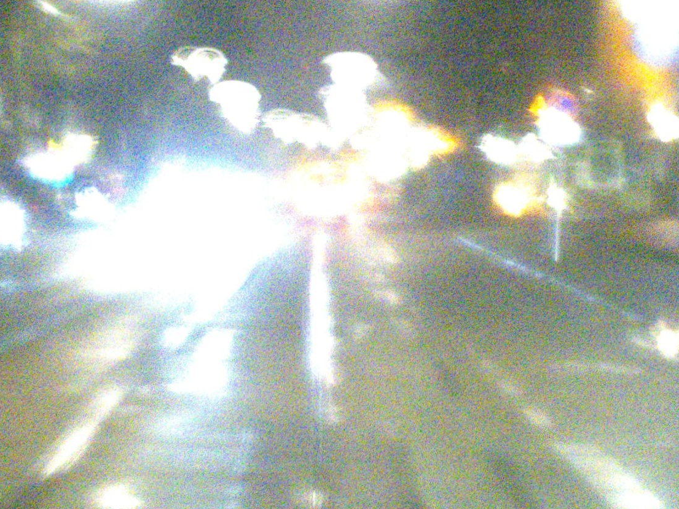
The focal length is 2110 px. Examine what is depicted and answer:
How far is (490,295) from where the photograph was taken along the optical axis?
40376 millimetres

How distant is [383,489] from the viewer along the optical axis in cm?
1096

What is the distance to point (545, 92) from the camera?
132 ft

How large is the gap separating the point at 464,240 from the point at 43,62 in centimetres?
2957

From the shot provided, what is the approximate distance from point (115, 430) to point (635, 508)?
4.35m

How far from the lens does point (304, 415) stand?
14.7 m

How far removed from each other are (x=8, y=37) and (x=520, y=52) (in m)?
31.0

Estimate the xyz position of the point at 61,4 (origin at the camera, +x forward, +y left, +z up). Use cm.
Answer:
(6579, 872, 777)

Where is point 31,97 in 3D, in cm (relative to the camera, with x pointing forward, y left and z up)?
(7205, 1056, 536)

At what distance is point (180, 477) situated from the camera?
11.7 meters

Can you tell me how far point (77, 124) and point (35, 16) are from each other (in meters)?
6.99

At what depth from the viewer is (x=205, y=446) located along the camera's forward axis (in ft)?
43.2

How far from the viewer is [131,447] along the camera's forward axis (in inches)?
504

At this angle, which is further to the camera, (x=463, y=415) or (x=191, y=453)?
(x=463, y=415)

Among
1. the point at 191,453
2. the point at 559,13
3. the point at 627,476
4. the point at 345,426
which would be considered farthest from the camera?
the point at 559,13

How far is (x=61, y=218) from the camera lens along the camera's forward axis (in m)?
72.4

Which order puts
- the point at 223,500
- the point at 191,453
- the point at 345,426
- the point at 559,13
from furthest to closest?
1. the point at 559,13
2. the point at 345,426
3. the point at 191,453
4. the point at 223,500

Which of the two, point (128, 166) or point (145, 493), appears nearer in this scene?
point (145, 493)

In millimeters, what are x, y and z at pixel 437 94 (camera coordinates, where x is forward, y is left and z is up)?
(40340, -1880, 3061)

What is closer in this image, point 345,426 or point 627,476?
point 627,476

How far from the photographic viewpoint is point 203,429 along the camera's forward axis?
13929mm

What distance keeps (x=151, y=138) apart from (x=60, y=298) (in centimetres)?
630

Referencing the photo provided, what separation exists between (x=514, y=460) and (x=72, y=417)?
3.53 m
